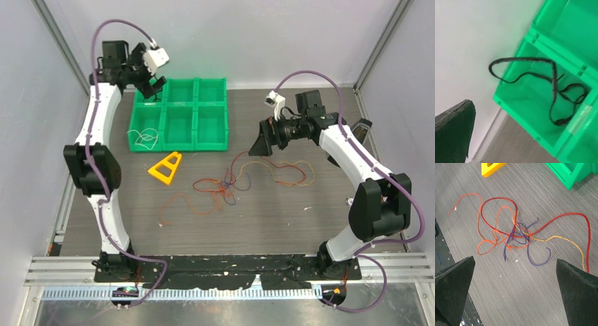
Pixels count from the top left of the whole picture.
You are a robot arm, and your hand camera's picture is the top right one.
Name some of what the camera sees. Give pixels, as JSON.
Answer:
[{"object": "black cable", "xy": [554, 89]}]

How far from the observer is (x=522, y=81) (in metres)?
0.45

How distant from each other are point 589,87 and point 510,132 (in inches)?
7.33

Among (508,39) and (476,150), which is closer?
(508,39)

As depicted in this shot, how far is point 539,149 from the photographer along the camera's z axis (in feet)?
1.40

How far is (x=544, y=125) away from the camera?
1.200 ft

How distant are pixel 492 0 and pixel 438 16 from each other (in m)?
0.08

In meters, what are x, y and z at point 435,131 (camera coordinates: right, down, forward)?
(-0.032, 0.020, 0.101)

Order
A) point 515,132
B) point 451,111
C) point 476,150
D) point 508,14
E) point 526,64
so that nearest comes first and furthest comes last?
point 451,111, point 508,14, point 526,64, point 515,132, point 476,150

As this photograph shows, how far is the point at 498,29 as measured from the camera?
0.37 meters

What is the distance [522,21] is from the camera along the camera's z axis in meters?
0.40

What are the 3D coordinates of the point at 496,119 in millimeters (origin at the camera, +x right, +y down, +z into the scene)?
(-40, 79, 505)

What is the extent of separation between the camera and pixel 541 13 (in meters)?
0.38

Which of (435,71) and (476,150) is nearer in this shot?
(435,71)

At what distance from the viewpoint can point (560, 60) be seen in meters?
0.32

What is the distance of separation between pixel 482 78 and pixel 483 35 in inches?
3.32

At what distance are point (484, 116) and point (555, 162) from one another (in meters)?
0.17

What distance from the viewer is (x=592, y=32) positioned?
0.37 meters
